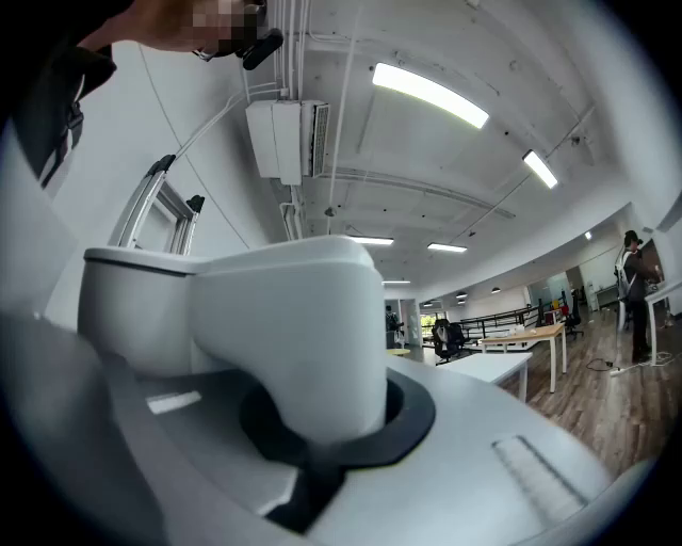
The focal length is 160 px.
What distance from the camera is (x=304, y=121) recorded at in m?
1.116

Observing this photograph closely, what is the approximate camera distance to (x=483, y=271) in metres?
3.751

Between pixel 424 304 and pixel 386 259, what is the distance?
257.9cm

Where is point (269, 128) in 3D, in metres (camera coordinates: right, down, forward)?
(-0.667, -1.244, 1.078)

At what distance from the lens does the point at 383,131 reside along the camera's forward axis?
63.12 inches

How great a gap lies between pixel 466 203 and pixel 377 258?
11.522ft

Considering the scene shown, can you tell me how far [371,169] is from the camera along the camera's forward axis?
2.146 m

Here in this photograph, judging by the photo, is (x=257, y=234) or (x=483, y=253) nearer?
(x=257, y=234)

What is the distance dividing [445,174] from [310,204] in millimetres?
2505

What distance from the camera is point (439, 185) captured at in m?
2.342

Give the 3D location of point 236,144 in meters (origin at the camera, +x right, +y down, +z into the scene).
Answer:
(-1.124, -1.291, 1.231)

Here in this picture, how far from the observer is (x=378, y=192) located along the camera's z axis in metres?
2.748

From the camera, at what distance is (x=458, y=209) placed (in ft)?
9.948

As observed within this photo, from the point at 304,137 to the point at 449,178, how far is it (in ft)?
7.696

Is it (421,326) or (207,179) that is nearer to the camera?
(207,179)

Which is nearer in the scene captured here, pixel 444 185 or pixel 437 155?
pixel 437 155

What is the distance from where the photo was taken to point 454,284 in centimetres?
479.6

